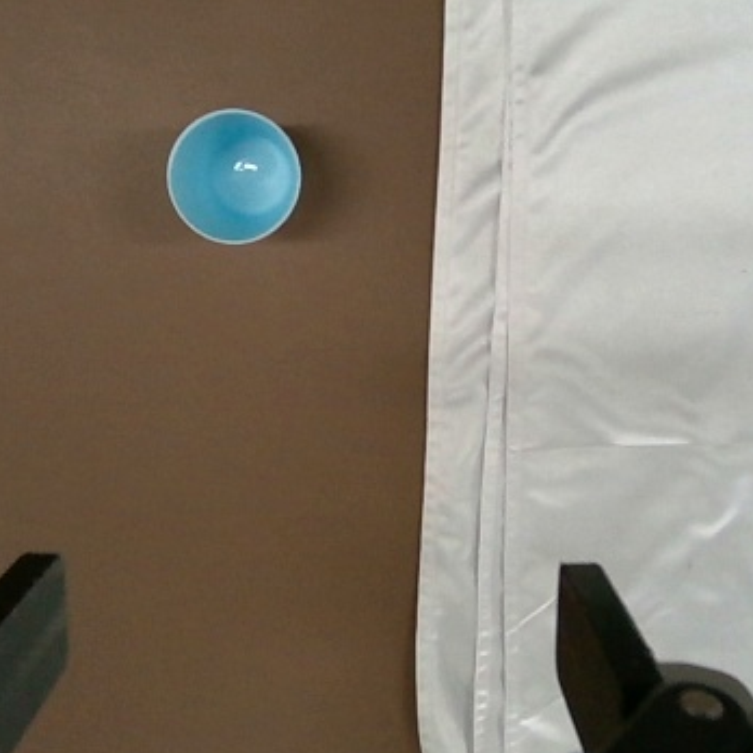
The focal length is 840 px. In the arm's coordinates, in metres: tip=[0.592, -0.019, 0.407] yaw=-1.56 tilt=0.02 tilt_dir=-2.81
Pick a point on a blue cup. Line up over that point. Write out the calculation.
Blue cup: at (236, 176)
Spot straight below the gripper: (348, 313)
Gap right in the picture: about -0.070 m
Gap up in the picture: about 0.094 m
Picture right, in the arm's axes = (cos(yaw), sin(yaw)) = (cos(-1.56), sin(-1.56)) = (0.011, -1.000)
Picture up, in the arm's axes = (-sin(yaw), cos(yaw)) = (1.000, 0.011)
Move = gap right * picture right + gap up * picture up = -0.070 * (0.011, -1.000) + 0.094 * (1.000, 0.011) = (0.093, 0.071) m
Goal = tip + move = (0.592, -0.019) + (0.093, 0.071) = (0.685, 0.052) m
Length of the move = sqrt(0.093^2 + 0.071^2) = 0.117 m
Lined up before moving (within 0.02 m)? 0.117 >= 0.02, so no
